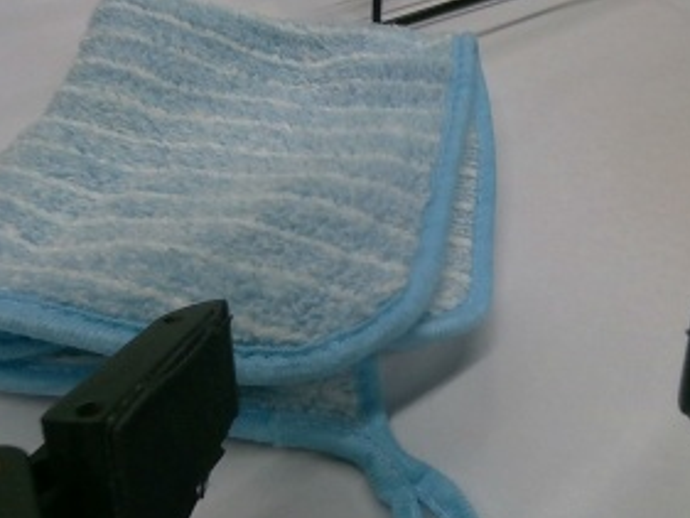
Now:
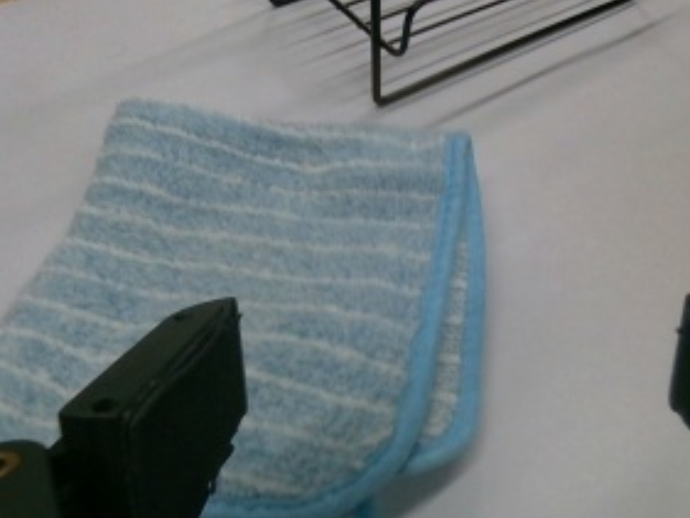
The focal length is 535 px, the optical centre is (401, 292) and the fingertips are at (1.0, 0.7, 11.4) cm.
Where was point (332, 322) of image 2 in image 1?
[336, 185]
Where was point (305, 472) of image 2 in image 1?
[309, 318]
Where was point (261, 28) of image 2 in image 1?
out of view
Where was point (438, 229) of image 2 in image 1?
[447, 114]
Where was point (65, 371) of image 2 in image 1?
[35, 231]
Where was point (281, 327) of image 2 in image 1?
[280, 189]
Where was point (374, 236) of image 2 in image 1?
[379, 119]
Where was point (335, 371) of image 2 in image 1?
[340, 229]
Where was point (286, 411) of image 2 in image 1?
[287, 259]
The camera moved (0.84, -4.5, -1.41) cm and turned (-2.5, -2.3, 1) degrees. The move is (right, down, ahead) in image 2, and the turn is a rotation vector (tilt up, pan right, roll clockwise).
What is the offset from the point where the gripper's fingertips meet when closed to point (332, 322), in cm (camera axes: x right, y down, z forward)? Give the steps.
Same point in image 1: (336, 185)
Lens distortion: small
Without the rotation = (336, 185) rotated by (2.5, 2.3, -1) degrees = (355, 162)
Parallax in y = 162 − 322 = -160 px
Pixels from centre = 162 − 292 = -130 px
Depth = (focal length × move down − pixels from centre × move ahead) / parallax = (535 × (-4.5) − (-130) × (-1.41)) / (-160) = (-2407.5 − 183.3) / (-160) = -2590.8 / (-160) = 16.2 cm
Right of the camera = (x − centre x) × depth / focal length = (332 − 401) × 16.2 / 535 = -2.1 cm
Down from the camera = (y − centre y) × depth / focal length = (322 − 292) × 16.2 / 535 = 0.9 cm
Offset = (right, down, depth) − fingertips = (-2.1, 0.9, 16.2) − (1.0, 0.7, 11.4) = (-3.1, 0.2, 4.8) cm
Would closing now pinch that exact spot? no
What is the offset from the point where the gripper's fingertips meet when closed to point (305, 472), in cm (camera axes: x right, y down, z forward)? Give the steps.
Same point in image 1: (309, 318)
Lens distortion: small
Without the rotation = (309, 318) rotated by (2.5, 2.3, -1) degrees = (331, 296)
Parallax in y = 296 − 472 = -176 px
Pixels from centre = 296 − 292 = 4 px
Depth = (focal length × move down − pixels from centre × move ahead) / parallax = (535 × (-4.5) − 4 × (-1.41)) / (-176) = (-2407.5 − (-5.64)) / (-176) = -2401.86 / (-176) = 13.6 cm
Right of the camera = (x − centre x) × depth / focal length = (305 − 401) × 13.6 / 535 = -2.4 cm
Down from the camera = (y − centre y) × depth / focal length = (472 − 292) × 13.6 / 535 = 4.6 cm
Offset = (right, down, depth) − fingertips = (-2.4, 4.6, 13.6) − (1.0, 0.7, 11.4) = (-3.4, 3.9, 2.2) cm
Would closing now pinch that exact spot? no
